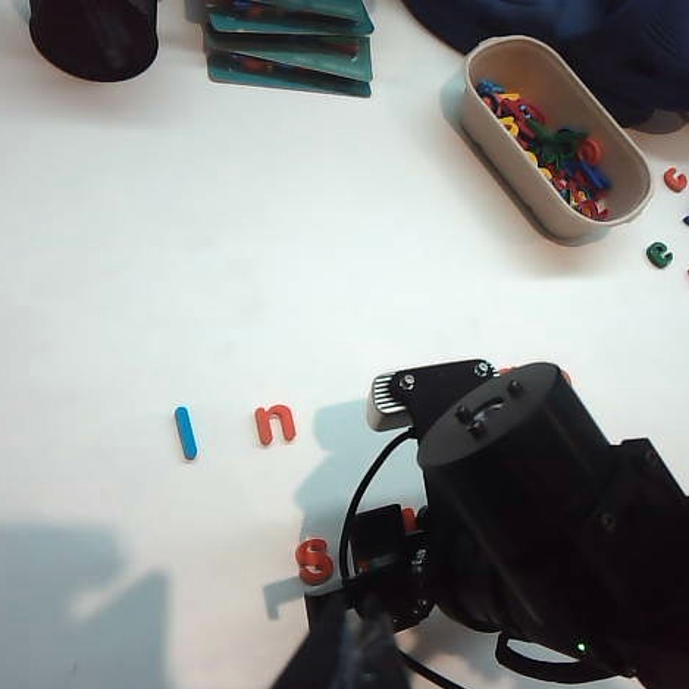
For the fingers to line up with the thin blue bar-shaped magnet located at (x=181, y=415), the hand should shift 13.5cm left.
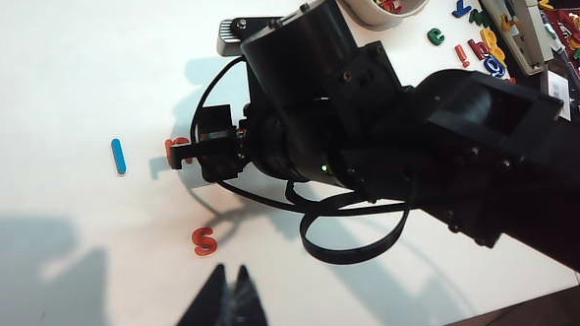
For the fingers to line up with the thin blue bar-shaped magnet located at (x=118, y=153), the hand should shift 13.1cm left.
